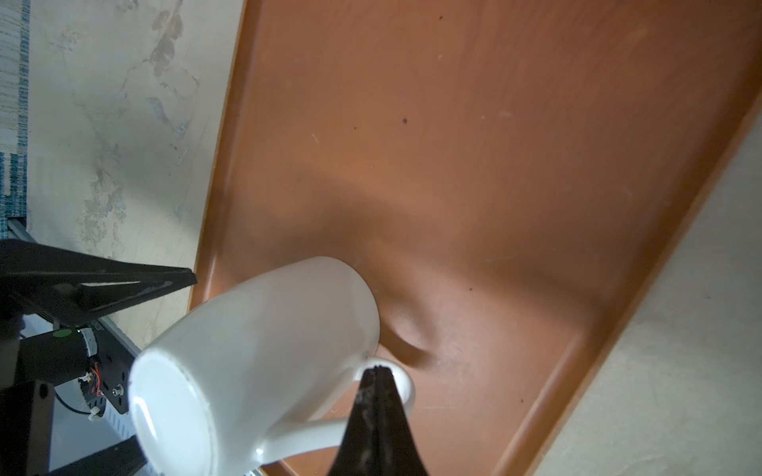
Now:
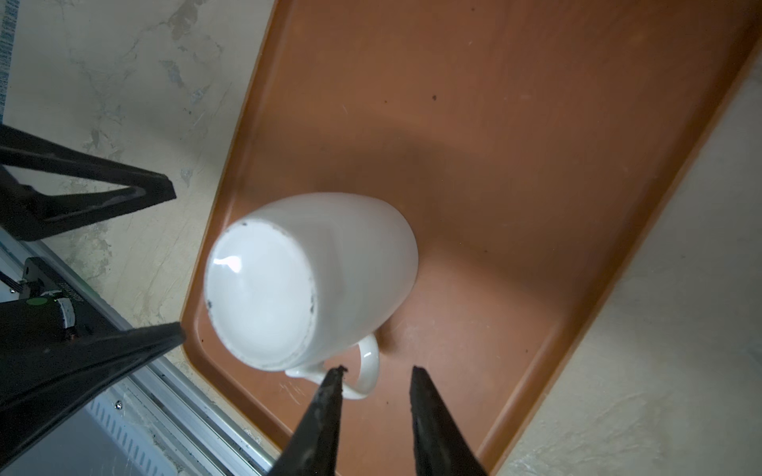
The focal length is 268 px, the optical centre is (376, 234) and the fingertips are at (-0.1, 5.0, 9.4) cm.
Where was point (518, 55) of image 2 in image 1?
[494, 66]
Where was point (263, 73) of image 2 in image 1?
[234, 106]
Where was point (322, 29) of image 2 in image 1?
[287, 55]
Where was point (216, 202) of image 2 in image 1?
[200, 249]
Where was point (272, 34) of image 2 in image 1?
[239, 65]
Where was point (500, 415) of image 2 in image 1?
[497, 469]
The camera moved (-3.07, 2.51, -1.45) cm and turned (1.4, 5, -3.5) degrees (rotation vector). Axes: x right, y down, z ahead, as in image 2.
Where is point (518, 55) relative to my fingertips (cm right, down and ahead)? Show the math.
Match in image 1: (494, 66)
Lens distortion: small
With the camera's turn undone = (494, 66) rotated by (-1.4, -5, 3.5) degrees = (475, 87)
Disparity in x = 475 − 518 = -43 px
Pixels from centre = 475 − 376 = 99 px
Depth = (focal length × move right − pixels from centre × move ahead) / disparity = (268 × (-3.07) − 99 × (-1.45)) / (-43) = (-822.76 − (-143.55)) / (-43) = -679.21 / (-43) = 15.8 cm
Right of the camera ≈ 8.4 cm
Down from the camera ≈ -9.9 cm
From the fingertips = (right, down, depth) − fingertips = (8.4, -9.9, 15.8) − (-0.1, 5.0, 9.4) = (8.5, -14.9, 6.4) cm
Would closing now pinch that exact spot? no
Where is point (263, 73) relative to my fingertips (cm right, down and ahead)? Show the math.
Match in image 1: (234, 106)
Lens distortion: small
With the camera's turn undone = (234, 106) rotated by (-1.4, -5, 3.5) degrees = (213, 98)
Disparity in x = 213 − 263 = -50 px
Pixels from centre = 213 − 376 = -163 px
Depth = (focal length × move right − pixels from centre × move ahead) / disparity = (268 × (-3.07) − (-163) × (-1.45)) / (-50) = (-822.76 − 236.35) / (-50) = -1059.11 / (-50) = 21.2 cm
Right of the camera ≈ -9.0 cm
Down from the camera ≈ -11.9 cm
From the fingertips = (right, down, depth) − fingertips = (-9.0, -11.9, 21.2) − (-0.1, 5.0, 9.4) = (-8.9, -16.9, 11.8) cm
Would closing now pinch that exact spot? no
